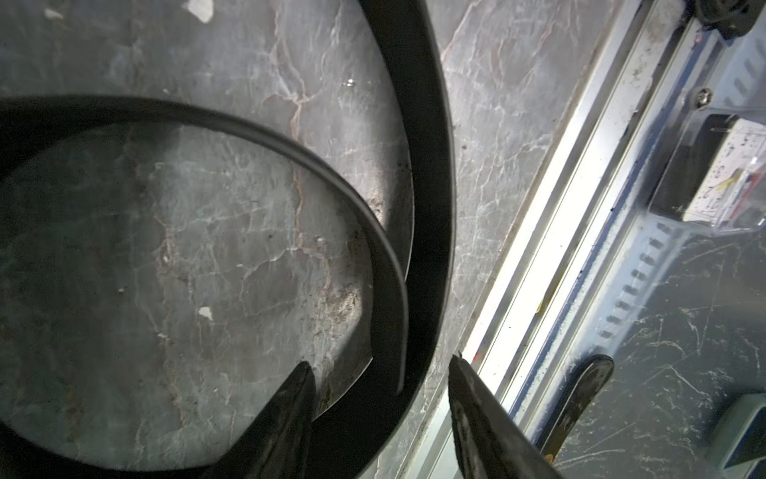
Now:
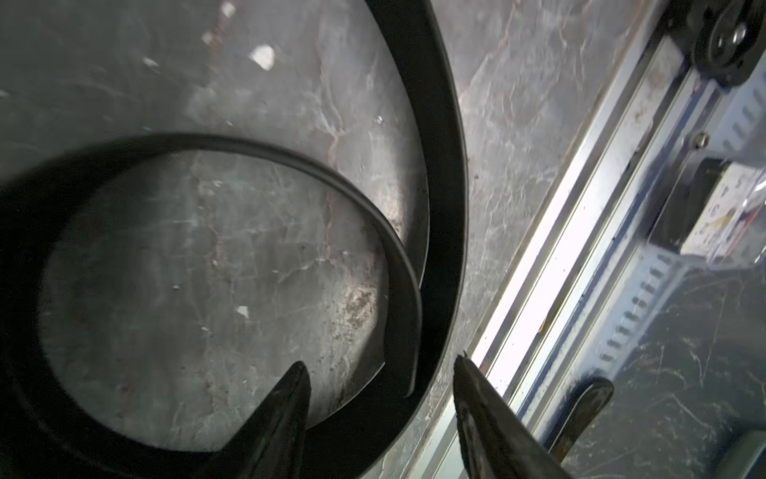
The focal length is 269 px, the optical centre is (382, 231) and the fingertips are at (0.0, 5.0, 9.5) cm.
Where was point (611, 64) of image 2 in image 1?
[609, 13]
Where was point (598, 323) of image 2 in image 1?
[597, 299]
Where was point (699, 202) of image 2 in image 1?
[703, 163]
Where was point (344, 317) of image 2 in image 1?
[324, 312]
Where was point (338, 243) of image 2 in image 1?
[311, 230]
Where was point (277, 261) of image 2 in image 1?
[241, 254]
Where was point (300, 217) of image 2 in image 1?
[263, 202]
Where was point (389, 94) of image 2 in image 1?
[359, 51]
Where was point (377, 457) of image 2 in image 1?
[372, 456]
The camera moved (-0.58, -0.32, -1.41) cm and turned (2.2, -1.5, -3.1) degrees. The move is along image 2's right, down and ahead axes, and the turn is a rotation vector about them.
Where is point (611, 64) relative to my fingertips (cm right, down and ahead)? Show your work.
Match in image 1: (609, 13)
Lens distortion: small
Corrected for the turn = (609, 13) rotated by (-2.2, 1.5, 3.1) degrees = (626, 37)
Shift in y = 37 - 64 = -27 px
Pixels from centre = 37 - 231 = -194 px
Depth = (focal length · move down - pixels from centre · move ahead) / shift = (269 · (-0.32) - (-194) · (-1.41)) / (-27) = (-86.08 - 273.54) / (-27) = -359.62 / (-27) = 13.3 cm
Right of the camera ≈ 11.4 cm
Down from the camera ≈ -7.8 cm
From the fingertips = (right, down, depth) - fingertips = (11.4, -7.8, 13.3) - (0.0, 5.0, 9.5) = (11.4, -12.8, 3.8) cm
If I closed now, would that point be between the fingertips? no
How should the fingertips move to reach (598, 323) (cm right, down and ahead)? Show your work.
Match in image 1: (597, 299)
Lens distortion: small
Corrected for the turn = (597, 299) rotated by (-2.2, 1.5, 3.1) degrees = (607, 324)
Shift in x = 607 - 598 = 9 px, too small to triangulate
Depth by eye ≈ 18.2 cm
Right of the camera ≈ 14.7 cm
Down from the camera ≈ 5.8 cm
From the fingertips = (right, down, depth) - fingertips = (14.7, 5.8, 18.2) - (0.0, 5.0, 9.5) = (14.7, 0.8, 8.7) cm
If I closed now, would that point be between the fingertips? no
